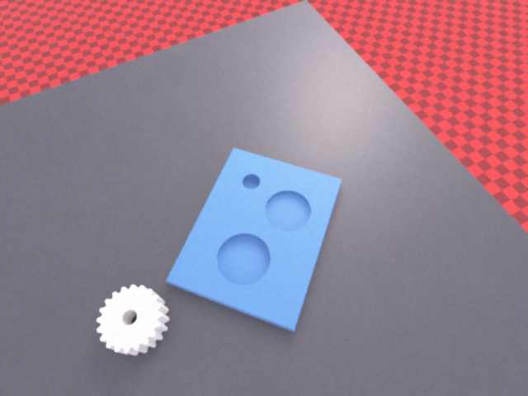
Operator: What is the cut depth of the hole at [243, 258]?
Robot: about 7 mm
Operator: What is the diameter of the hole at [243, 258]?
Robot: about 51 mm
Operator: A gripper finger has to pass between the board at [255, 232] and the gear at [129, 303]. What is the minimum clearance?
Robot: about 14 mm
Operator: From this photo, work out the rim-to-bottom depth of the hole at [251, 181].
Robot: about 8 mm
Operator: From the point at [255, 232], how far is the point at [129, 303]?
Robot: about 128 mm
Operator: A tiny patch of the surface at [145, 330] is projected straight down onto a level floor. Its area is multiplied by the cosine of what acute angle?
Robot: about 0 deg
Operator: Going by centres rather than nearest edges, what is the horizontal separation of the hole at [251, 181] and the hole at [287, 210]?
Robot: about 51 mm
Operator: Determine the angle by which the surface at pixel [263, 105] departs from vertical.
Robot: about 90 deg
